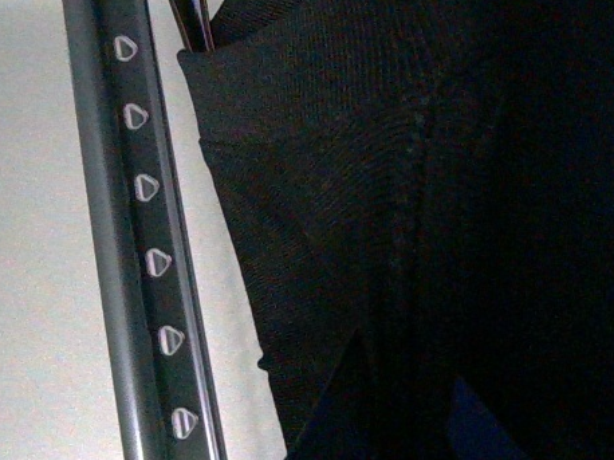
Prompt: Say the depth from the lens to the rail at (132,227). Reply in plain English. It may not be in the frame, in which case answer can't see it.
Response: Around 35.2cm.

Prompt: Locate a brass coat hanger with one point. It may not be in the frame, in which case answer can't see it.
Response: can't see it

